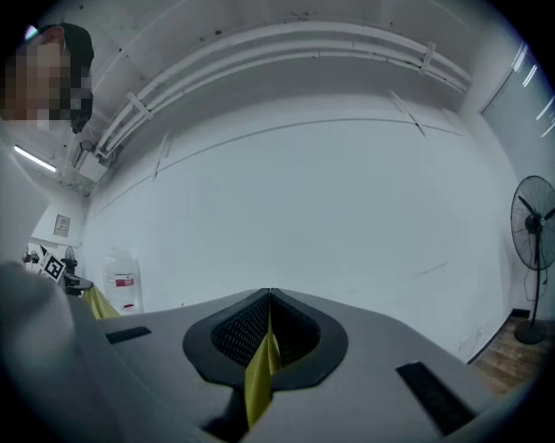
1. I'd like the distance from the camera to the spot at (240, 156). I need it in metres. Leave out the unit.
0.852
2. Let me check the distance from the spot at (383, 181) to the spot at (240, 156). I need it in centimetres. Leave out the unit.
91.5
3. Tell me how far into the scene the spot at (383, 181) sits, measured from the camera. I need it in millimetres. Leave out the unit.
634
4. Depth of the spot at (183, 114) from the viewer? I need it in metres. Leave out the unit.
1.292
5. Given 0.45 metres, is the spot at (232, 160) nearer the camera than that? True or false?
false
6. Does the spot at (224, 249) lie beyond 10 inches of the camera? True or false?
true
